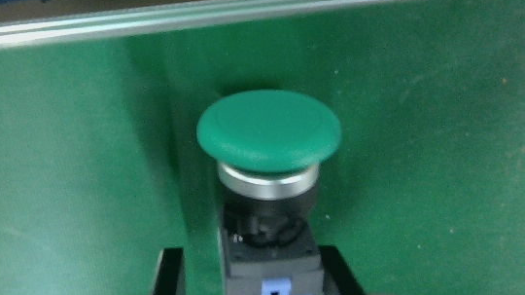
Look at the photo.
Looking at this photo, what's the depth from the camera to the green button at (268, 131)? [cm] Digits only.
12.6
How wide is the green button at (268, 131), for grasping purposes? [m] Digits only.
0.041
